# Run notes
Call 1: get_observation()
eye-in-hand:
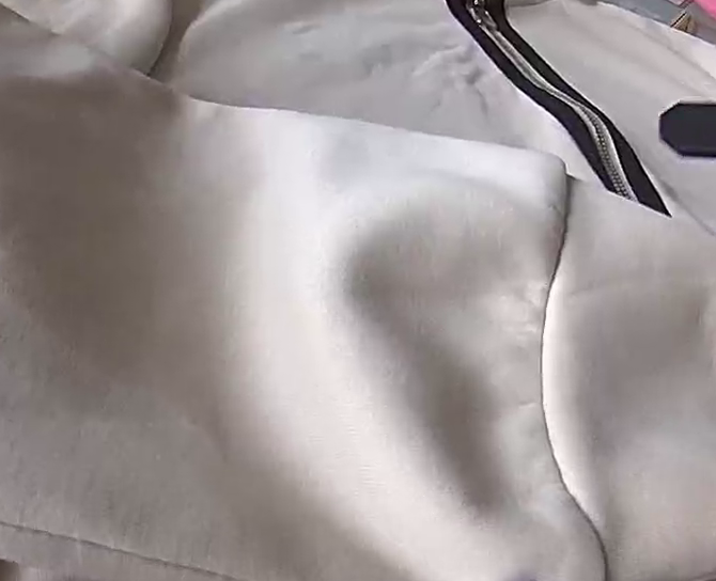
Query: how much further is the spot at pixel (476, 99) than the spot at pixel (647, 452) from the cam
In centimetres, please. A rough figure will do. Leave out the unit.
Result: 14
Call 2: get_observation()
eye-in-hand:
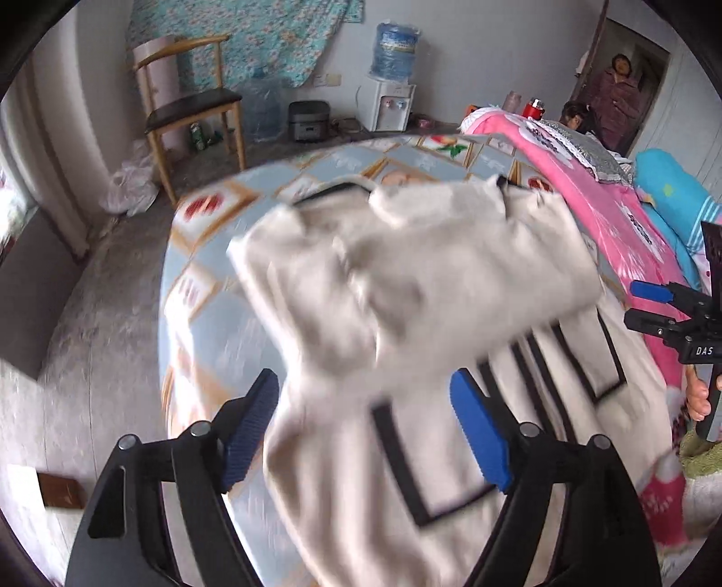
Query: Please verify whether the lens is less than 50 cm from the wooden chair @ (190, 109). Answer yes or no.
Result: No.
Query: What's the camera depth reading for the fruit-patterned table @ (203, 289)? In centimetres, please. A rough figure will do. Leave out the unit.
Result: 23
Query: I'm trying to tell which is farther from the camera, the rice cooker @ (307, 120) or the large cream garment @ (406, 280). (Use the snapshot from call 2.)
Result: rice cooker
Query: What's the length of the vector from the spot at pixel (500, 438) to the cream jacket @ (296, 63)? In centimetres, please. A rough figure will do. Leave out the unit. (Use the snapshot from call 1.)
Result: 18
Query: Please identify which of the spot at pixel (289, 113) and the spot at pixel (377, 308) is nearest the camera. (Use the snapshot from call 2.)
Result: spot at pixel (377, 308)
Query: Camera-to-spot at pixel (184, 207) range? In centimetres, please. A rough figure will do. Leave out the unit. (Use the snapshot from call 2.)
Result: 30
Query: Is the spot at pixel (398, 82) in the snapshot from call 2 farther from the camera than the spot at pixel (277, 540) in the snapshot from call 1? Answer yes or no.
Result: Yes.
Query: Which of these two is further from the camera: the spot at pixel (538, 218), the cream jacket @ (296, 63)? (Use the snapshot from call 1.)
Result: cream jacket @ (296, 63)
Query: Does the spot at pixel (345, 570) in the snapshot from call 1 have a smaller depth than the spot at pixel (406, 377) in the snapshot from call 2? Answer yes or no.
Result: Yes.
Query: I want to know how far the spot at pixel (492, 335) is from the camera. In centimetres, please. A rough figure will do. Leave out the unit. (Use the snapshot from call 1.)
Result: 14
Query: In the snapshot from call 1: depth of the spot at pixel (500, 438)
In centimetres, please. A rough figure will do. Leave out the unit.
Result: 12
